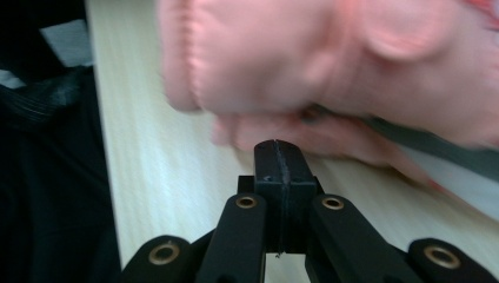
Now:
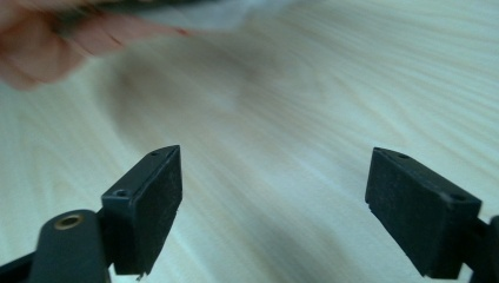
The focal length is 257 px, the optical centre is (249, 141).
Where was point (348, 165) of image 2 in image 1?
out of view
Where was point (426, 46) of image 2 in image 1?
out of view
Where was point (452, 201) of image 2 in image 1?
on the gripper
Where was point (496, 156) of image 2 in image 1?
out of view
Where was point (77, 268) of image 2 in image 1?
on the gripper
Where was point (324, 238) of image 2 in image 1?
out of view
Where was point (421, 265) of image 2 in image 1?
on the gripper
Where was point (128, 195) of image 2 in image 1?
on the gripper
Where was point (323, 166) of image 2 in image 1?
out of view
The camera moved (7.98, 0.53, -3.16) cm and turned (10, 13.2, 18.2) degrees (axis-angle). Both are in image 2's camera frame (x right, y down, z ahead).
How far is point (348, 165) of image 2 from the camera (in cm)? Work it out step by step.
In image 1: out of view, so can't triangulate
Depth ≈ 15.0 cm
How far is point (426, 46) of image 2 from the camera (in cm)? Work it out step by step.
In image 1: out of view, so can't triangulate
Depth ≈ 19.2 cm
